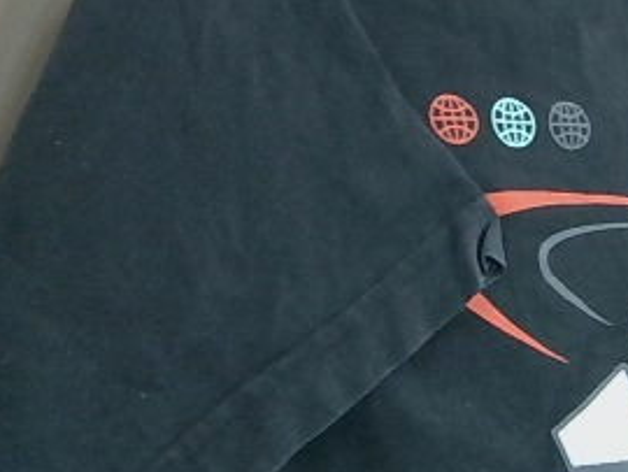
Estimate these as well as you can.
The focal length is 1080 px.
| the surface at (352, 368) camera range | 12.4 inches |
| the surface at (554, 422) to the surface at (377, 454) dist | 2.5 inches |
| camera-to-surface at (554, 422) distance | 13.4 inches |
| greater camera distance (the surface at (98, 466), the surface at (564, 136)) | the surface at (564, 136) |
